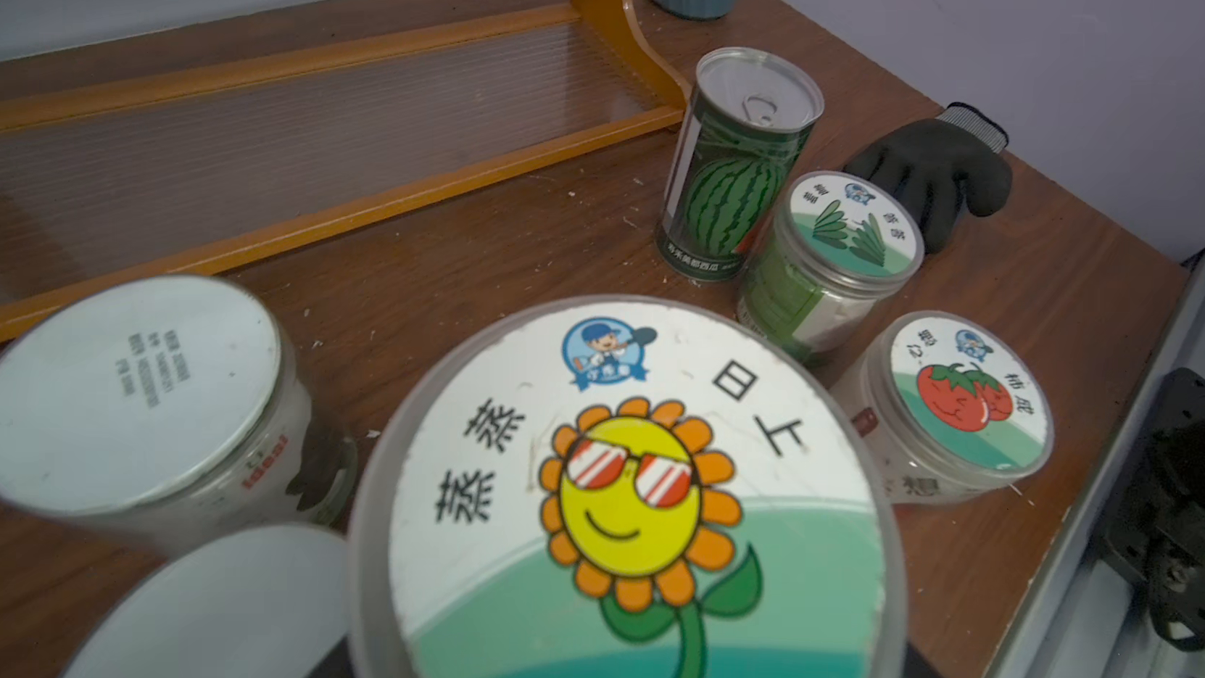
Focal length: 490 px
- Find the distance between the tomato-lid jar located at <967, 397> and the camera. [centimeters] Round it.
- I'd say 23 cm.
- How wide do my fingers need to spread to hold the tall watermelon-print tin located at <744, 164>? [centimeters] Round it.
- About 7 cm, judging by the image.
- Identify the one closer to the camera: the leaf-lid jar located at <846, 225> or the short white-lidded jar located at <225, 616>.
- Should be the short white-lidded jar.
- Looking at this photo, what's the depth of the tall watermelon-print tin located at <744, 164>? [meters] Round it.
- About 0.28 m from the camera.
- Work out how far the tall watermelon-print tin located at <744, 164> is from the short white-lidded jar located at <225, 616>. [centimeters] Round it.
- Straight line: 28 cm.
